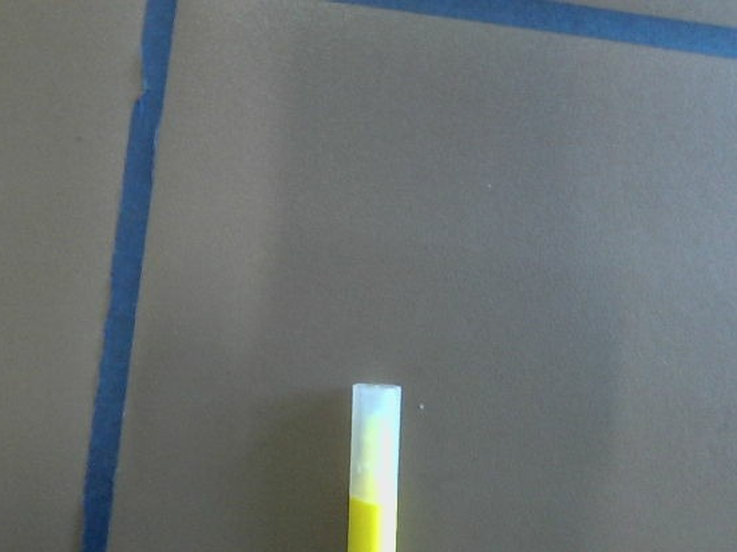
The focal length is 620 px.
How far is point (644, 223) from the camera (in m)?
0.21
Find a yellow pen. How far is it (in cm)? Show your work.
Pixel: (371, 520)
Endpoints: (350, 512), (396, 513)
Size in pixels = √((396 - 350)² + (513 - 512)²) = 46 px
Actual size ≈ 1.5 cm
Depth = focal length × actual size / size in pixels = 620 × 1.5 / 46 = 20.2 cm
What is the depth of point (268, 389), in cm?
20.6
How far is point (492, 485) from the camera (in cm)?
20.7
